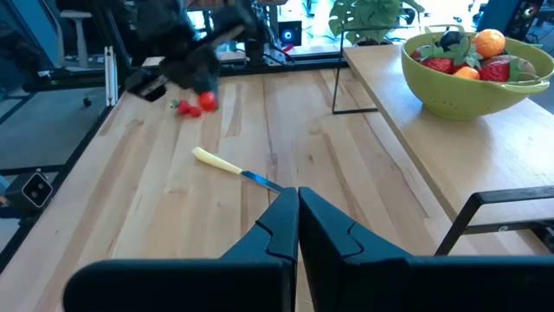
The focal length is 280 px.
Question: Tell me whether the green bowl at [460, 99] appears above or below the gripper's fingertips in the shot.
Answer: above

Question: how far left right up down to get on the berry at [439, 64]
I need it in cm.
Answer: right 16.4 and up 4.1

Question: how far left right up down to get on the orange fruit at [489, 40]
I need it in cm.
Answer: right 21.2 and up 6.6

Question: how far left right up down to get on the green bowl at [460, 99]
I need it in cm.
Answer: right 18.0 and up 0.9

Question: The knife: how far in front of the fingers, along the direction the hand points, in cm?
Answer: 38.3

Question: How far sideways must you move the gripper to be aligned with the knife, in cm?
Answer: left 13.7

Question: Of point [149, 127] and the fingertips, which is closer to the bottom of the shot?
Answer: the fingertips

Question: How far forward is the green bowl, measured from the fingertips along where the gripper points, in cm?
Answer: 19.3

